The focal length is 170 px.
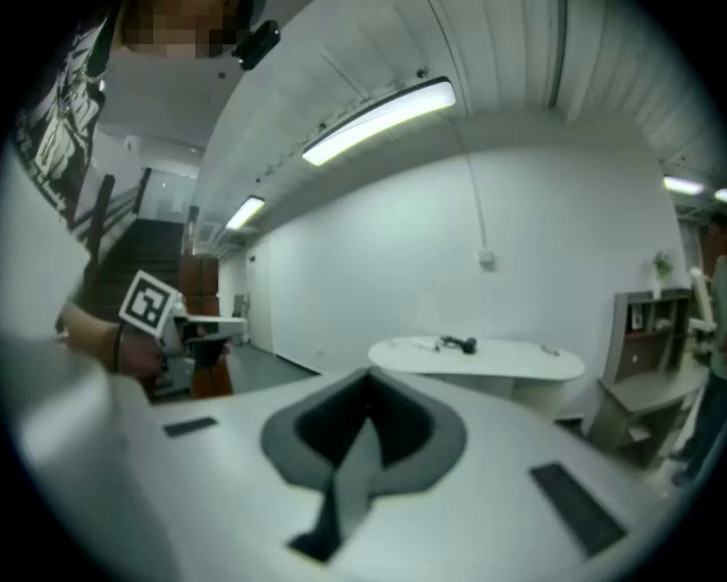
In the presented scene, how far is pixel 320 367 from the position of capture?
1.957 meters

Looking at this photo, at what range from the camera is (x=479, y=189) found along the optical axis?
102.9 cm

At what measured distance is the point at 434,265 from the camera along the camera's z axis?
1242 millimetres

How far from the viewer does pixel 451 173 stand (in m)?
1.138

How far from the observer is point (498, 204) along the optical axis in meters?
0.966

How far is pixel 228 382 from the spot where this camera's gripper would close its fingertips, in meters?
0.772

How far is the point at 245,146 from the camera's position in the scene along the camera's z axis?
1226 millimetres

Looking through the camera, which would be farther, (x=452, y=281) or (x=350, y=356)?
(x=350, y=356)

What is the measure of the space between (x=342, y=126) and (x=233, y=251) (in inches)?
182.89

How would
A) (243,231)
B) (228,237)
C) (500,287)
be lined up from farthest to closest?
(228,237) > (243,231) > (500,287)

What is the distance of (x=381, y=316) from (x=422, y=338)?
42.1cm

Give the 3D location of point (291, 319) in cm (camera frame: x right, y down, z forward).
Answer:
(-107.8, 48.7, 230.3)

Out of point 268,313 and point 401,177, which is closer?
point 401,177

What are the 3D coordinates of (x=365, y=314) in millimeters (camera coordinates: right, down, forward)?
(-16, 267, 1592)

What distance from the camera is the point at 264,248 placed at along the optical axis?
9.295 feet

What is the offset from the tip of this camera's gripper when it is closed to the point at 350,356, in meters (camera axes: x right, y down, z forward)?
(-0.163, 0.676, 1.584)

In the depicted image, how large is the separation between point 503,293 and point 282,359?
119.20 inches

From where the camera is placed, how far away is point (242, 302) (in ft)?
10.598

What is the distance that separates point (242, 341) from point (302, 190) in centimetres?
334.4

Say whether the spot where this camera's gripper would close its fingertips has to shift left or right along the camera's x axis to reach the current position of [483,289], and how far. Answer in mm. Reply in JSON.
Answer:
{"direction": "right", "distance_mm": 808}

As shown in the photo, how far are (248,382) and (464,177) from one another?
3168 millimetres

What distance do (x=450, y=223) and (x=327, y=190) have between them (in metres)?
1.504

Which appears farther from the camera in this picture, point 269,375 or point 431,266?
point 269,375

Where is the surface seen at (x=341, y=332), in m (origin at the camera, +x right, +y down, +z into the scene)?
(-0.269, 0.491, 1.757)

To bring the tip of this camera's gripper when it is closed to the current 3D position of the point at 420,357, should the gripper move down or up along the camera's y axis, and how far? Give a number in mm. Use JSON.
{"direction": "down", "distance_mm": 335}

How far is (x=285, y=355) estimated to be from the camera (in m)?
2.426

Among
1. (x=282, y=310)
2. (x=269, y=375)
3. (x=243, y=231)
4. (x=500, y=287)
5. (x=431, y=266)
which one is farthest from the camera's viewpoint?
(x=243, y=231)
